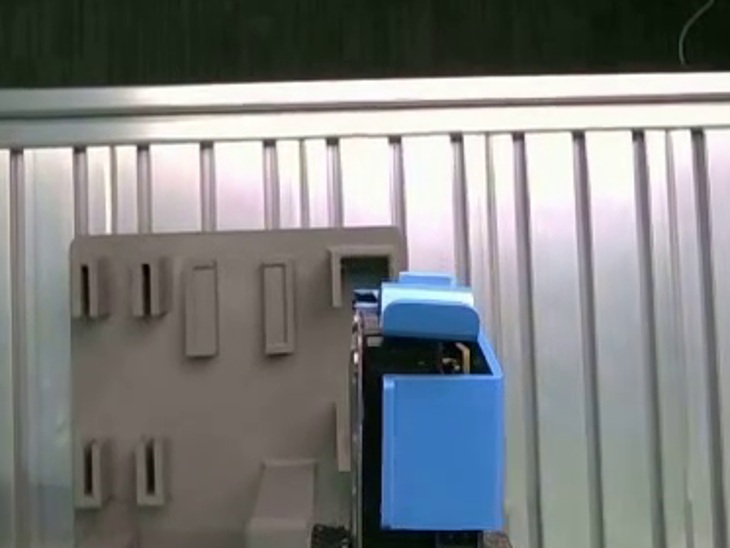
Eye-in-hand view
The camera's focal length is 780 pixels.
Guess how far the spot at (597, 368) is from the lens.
0.499 metres
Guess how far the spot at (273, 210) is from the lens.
0.488 metres
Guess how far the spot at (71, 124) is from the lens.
0.481 metres
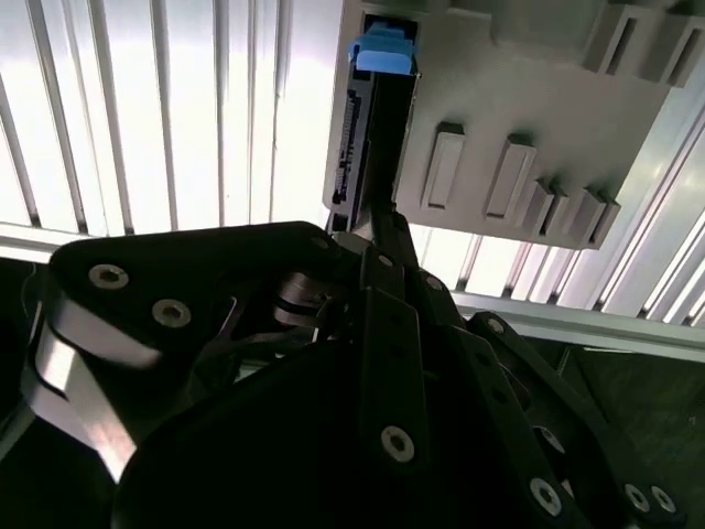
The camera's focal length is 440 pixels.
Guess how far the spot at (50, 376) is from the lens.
0.079 metres
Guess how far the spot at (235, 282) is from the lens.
0.094 metres
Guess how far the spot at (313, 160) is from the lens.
0.317 metres
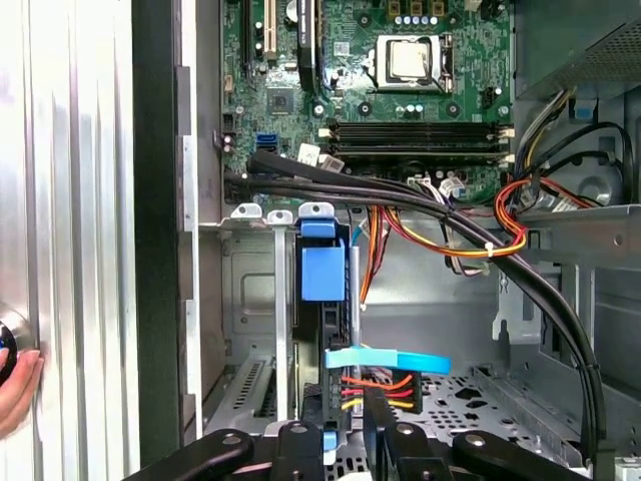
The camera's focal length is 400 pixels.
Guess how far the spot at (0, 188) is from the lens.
0.344 metres
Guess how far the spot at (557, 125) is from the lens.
0.344 metres
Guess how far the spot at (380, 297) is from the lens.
0.352 metres
